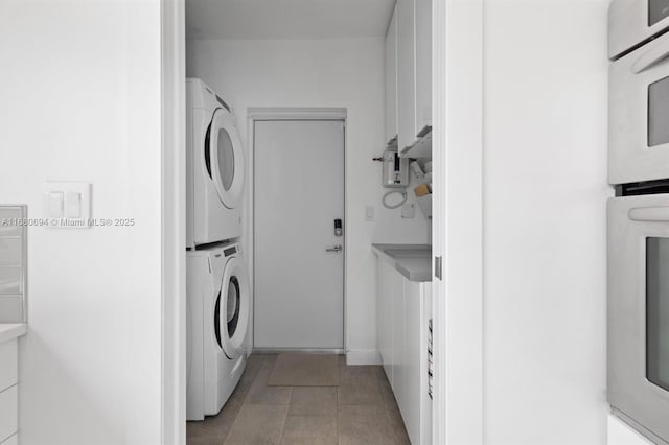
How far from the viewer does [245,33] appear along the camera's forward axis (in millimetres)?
3275

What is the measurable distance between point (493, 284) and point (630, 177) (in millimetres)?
425

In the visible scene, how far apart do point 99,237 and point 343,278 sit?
262cm

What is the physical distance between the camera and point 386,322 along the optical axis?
9.04 feet

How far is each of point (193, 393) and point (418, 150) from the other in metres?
1.86

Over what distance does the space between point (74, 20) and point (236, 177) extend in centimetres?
174

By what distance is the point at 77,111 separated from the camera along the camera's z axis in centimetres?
114

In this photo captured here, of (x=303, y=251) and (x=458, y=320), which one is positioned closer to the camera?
(x=458, y=320)

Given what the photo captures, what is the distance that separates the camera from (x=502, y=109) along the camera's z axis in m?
1.16

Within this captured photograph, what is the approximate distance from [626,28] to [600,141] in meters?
0.28

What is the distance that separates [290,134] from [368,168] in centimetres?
75

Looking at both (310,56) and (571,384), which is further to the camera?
(310,56)

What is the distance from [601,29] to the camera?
1.16 meters

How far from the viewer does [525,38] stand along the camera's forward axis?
1.16 metres

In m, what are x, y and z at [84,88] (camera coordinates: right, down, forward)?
(-0.67, -0.36, 1.15)

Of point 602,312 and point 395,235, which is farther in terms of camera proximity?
point 395,235

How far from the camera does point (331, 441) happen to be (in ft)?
6.95

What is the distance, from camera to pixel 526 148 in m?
1.16

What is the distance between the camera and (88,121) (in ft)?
3.76

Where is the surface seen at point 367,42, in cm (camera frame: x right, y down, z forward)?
(26, -141, 336)

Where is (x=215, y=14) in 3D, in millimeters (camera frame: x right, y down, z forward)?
(-819, -1440, 2967)
